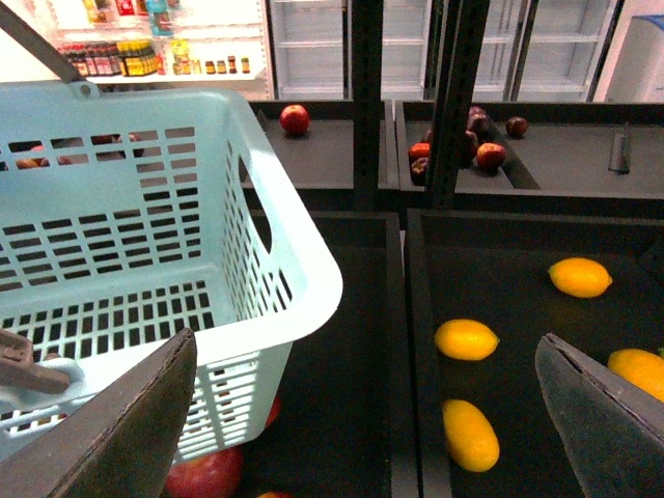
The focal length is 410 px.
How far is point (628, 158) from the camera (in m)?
1.12
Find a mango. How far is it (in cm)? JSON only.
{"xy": [470, 434], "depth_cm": 46.1}
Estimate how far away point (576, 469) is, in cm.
8.7
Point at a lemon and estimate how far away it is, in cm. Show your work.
Pixel: (466, 339)
Endpoints: (467, 319), (467, 360)
Apparent size = 360 − 319 = 41 px
Real size ≈ 6.0 cm
Depth = focal length × real size / apparent size = 410 × 6.0 / 41 = 60.0 cm
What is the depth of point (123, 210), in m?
0.39
